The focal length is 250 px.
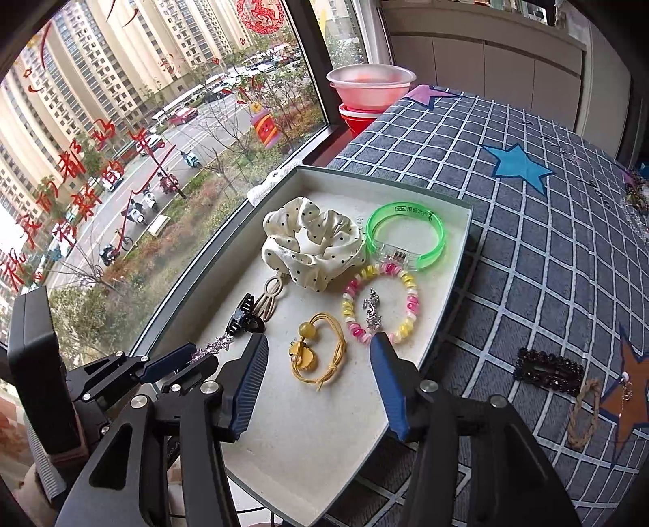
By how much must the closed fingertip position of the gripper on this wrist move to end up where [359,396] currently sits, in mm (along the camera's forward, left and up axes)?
(41, -30, -53)

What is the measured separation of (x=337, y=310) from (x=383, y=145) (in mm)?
269

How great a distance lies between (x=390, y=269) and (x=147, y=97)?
86.7 centimetres

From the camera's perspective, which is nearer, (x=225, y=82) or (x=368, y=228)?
(x=368, y=228)

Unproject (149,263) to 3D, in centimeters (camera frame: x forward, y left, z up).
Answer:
(75.0, 60.3, 4.8)

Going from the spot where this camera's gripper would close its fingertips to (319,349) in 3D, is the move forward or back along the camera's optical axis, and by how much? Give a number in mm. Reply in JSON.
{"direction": "forward", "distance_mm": 68}

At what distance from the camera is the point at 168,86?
0.524 meters

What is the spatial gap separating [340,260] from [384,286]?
0.045 metres

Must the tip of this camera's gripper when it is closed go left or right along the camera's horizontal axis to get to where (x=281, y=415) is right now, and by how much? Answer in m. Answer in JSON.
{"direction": "left", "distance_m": 0.030}

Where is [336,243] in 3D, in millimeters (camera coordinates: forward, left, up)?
(225, -17, 30)

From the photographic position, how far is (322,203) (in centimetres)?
28.7

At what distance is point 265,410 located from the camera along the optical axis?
0.181m

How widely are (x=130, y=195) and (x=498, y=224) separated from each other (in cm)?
90.4

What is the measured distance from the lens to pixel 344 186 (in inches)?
10.78

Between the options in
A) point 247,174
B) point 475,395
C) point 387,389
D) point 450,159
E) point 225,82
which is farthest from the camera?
point 247,174

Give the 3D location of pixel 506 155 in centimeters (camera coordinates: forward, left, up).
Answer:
(26.2, -28.4, 18.4)

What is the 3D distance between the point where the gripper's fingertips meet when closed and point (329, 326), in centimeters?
7.6

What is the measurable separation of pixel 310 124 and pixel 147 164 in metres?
0.825

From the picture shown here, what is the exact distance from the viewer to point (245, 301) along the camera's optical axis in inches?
8.79

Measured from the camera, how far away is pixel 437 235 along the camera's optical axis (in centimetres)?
22.2

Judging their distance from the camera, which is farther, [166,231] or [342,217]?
[166,231]

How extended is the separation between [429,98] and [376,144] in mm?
257

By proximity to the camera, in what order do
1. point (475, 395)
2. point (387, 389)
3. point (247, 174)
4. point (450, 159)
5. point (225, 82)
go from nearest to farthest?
point (387, 389) → point (475, 395) → point (450, 159) → point (225, 82) → point (247, 174)

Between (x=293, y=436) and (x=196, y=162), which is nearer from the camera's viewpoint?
(x=293, y=436)

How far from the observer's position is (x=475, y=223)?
0.728ft

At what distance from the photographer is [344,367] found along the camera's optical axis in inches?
7.27

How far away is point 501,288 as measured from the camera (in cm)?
18.1
